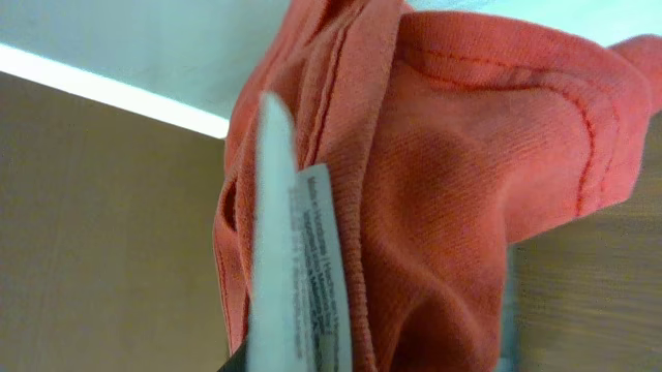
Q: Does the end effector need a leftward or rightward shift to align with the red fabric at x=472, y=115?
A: right
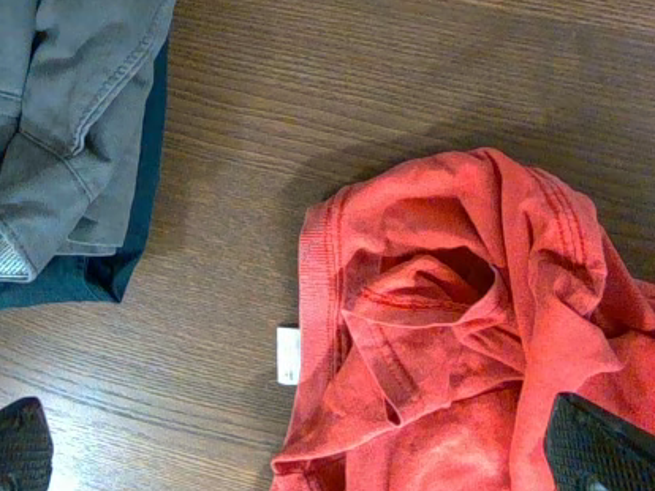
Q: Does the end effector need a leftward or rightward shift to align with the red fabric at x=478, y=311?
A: right
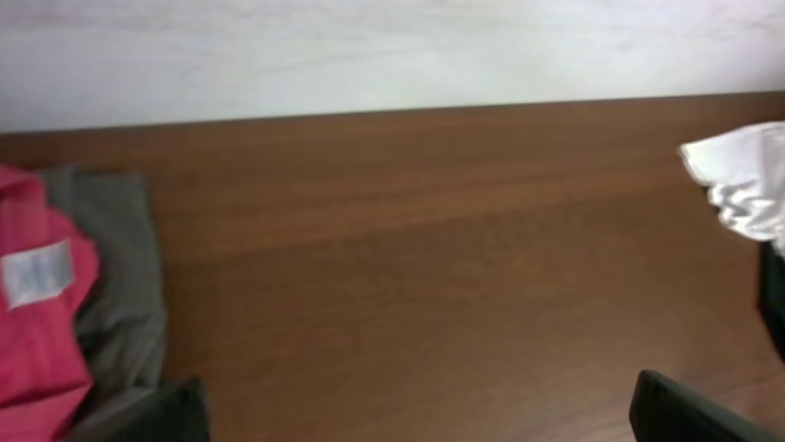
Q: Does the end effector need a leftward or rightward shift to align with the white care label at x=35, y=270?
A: left
